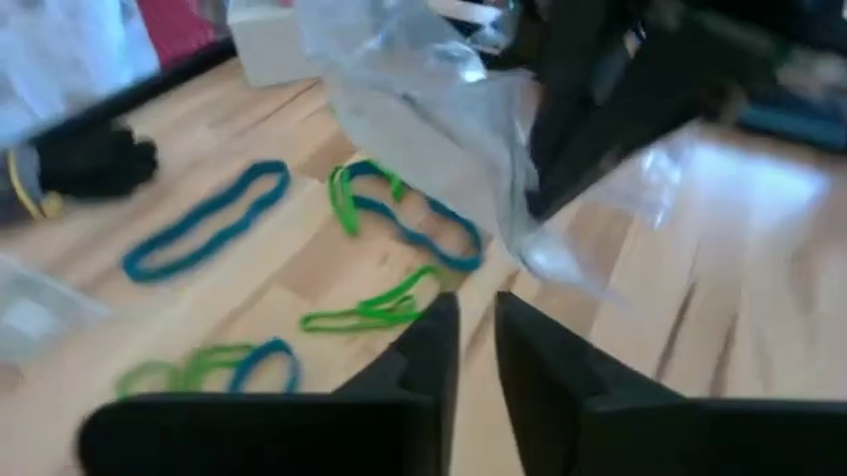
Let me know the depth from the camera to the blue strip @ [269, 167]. 16.2 inches.
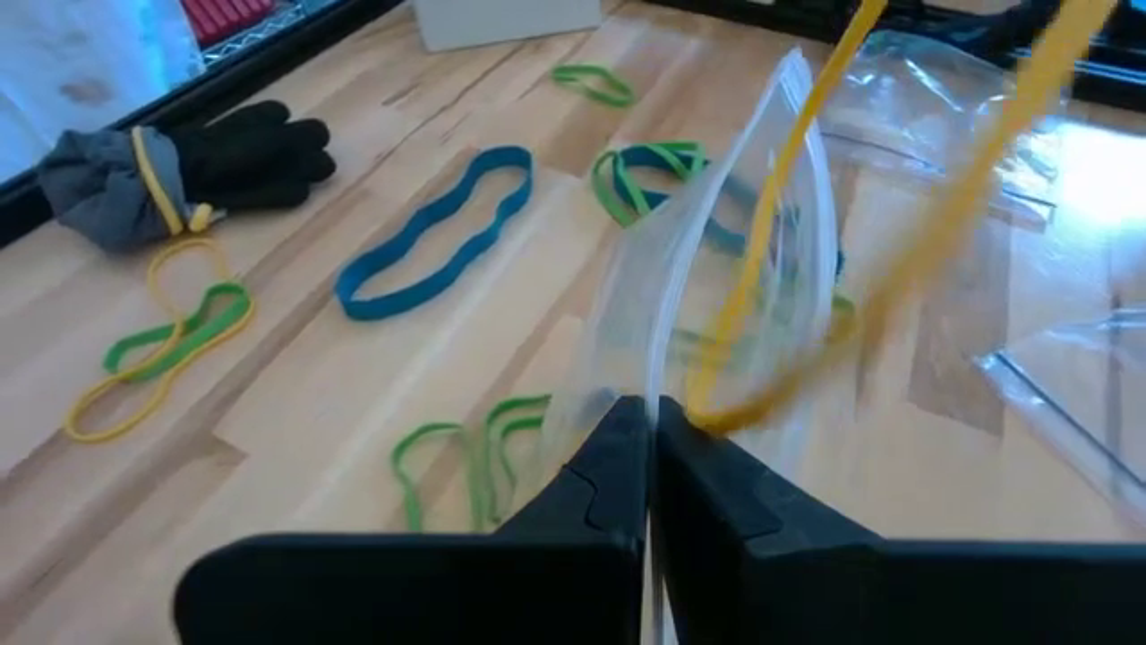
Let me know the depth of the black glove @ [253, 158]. 13.7 inches.
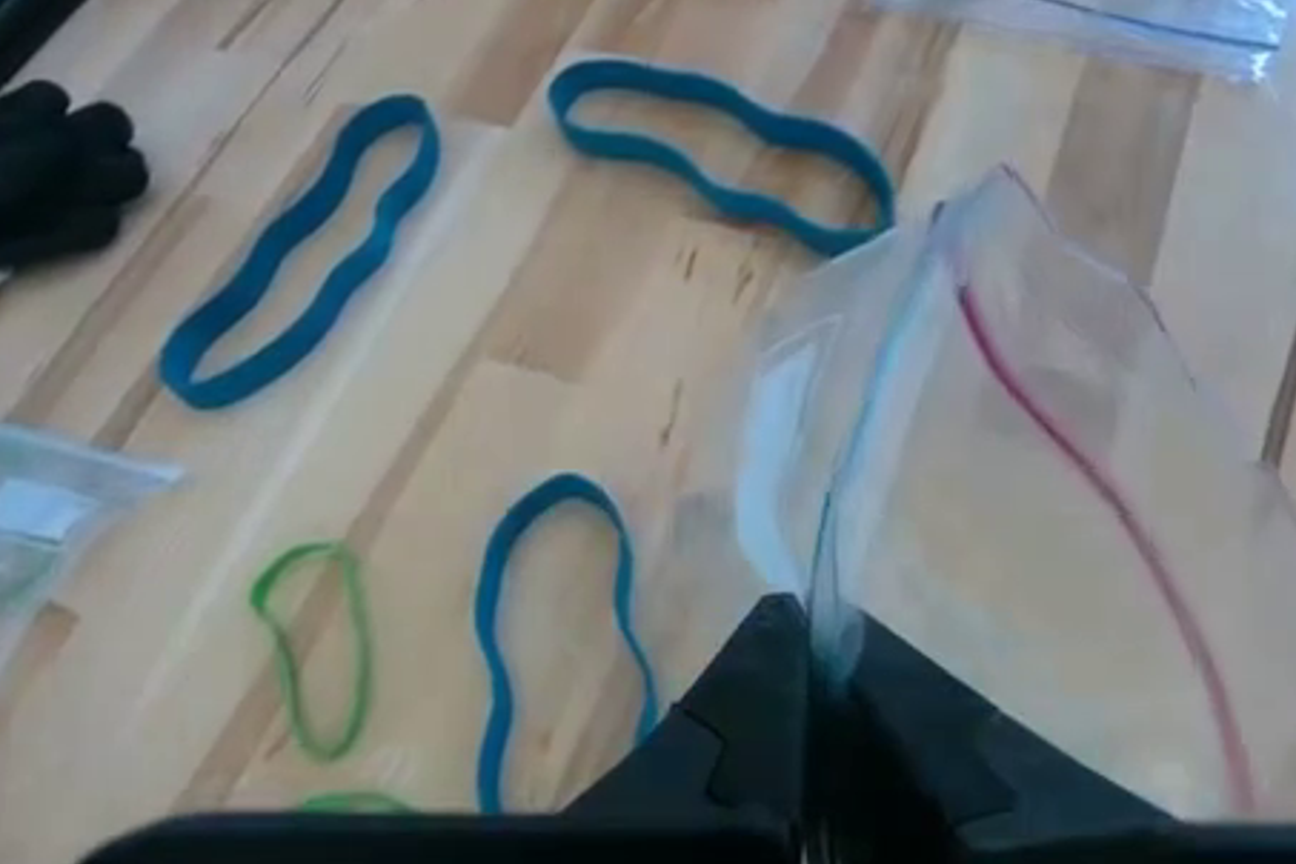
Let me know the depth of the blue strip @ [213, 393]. 13.6 inches.
